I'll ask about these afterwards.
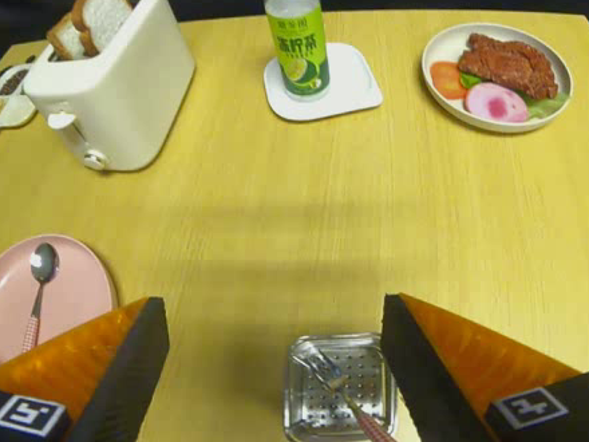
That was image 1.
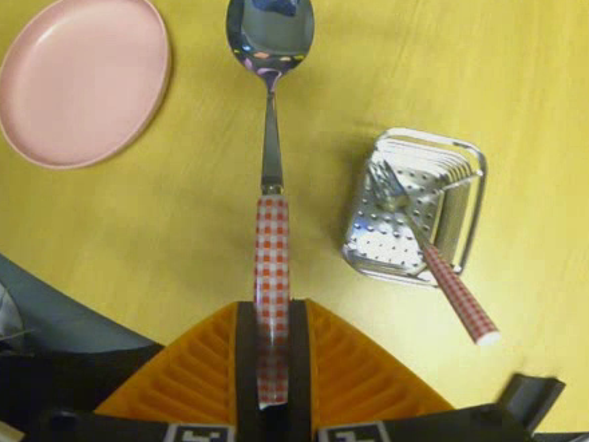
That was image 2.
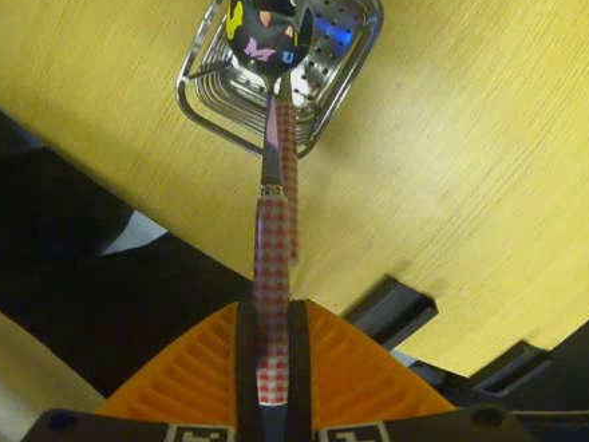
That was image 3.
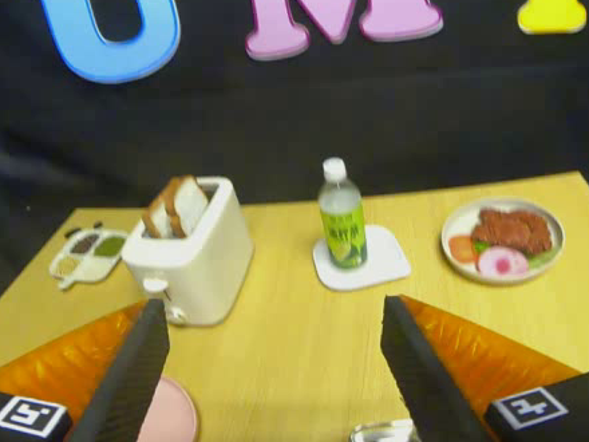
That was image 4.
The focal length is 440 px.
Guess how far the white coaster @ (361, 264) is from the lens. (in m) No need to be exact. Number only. 0.69
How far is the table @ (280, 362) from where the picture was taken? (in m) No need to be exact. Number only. 0.58
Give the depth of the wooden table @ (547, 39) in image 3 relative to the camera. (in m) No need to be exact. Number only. 0.24
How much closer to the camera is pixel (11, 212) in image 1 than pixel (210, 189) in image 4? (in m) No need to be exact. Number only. 0.19
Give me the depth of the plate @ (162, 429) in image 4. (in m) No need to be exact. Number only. 0.50
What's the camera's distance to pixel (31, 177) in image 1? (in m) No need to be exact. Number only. 0.56
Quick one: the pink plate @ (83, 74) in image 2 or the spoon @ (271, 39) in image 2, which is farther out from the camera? pink plate
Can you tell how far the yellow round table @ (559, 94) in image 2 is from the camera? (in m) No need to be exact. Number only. 0.34
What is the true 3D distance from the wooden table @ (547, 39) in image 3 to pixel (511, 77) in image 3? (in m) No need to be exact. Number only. 0.04
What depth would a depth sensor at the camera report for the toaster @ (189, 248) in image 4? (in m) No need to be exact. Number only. 0.58
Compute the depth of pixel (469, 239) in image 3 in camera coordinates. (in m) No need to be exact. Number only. 0.32
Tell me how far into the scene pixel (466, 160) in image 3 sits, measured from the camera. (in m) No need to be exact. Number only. 0.29
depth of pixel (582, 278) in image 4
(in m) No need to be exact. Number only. 0.56
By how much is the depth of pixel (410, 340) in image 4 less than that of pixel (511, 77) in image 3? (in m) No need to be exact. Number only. 0.13
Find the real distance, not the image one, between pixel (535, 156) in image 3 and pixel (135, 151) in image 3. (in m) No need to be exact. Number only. 0.30
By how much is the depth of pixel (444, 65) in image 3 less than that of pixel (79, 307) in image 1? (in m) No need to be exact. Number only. 0.17
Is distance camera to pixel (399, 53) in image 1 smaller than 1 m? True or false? True
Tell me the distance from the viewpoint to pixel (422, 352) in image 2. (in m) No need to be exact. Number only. 0.34
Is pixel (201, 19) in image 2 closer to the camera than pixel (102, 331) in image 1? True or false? False
